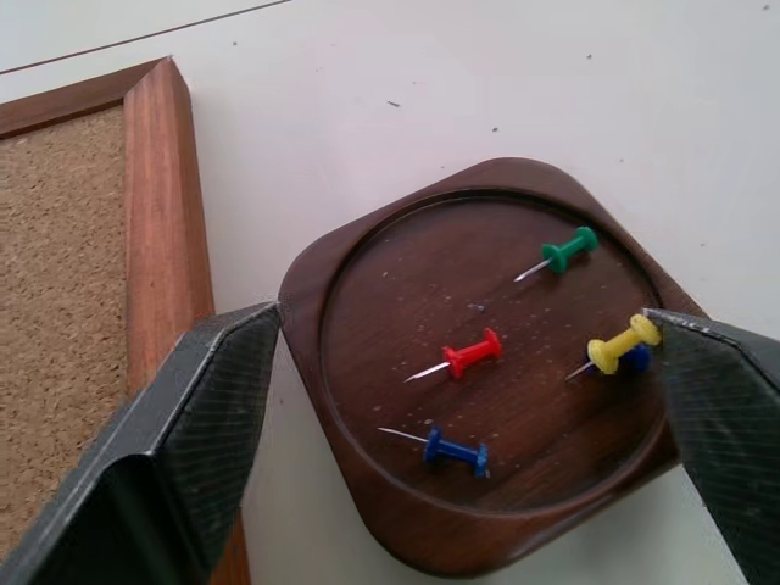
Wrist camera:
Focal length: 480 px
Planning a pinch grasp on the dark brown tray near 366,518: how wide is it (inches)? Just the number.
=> 3.9
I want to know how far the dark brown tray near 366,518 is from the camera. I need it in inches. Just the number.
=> 4.0
